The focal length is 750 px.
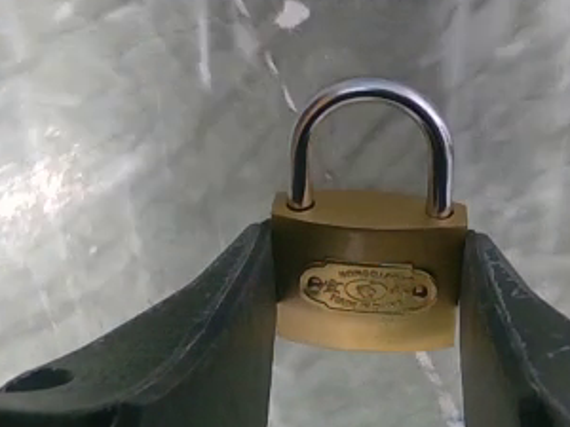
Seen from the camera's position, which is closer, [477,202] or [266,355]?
[266,355]

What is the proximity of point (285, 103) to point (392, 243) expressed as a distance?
0.04 m

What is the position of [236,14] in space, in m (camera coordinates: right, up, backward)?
(-0.009, 0.040, -0.149)

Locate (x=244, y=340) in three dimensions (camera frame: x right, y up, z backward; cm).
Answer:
(-0.5, -1.7, -10.5)

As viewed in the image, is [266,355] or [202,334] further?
[266,355]

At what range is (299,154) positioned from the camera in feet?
0.45

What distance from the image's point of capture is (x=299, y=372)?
0.19 metres

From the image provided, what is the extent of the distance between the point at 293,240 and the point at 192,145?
0.04m

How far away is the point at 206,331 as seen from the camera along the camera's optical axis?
96 millimetres

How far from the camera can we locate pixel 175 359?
0.285 ft

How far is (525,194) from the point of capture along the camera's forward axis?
0.585 ft

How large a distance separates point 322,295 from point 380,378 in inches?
2.48

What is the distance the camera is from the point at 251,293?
0.370ft

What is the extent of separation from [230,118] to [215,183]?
0.01 metres

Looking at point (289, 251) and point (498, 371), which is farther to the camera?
point (289, 251)

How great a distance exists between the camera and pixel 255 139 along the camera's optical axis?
0.16m

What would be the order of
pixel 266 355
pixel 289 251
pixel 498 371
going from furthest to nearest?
pixel 289 251, pixel 266 355, pixel 498 371

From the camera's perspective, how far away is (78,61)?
0.15m

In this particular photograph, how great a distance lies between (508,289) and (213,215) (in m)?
0.08

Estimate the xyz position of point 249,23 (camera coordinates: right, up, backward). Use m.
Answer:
(-0.007, 0.038, -0.150)

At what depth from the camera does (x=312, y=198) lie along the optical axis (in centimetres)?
14.1

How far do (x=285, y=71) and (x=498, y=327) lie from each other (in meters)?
0.08

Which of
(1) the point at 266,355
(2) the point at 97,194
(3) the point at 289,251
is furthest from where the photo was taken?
(2) the point at 97,194
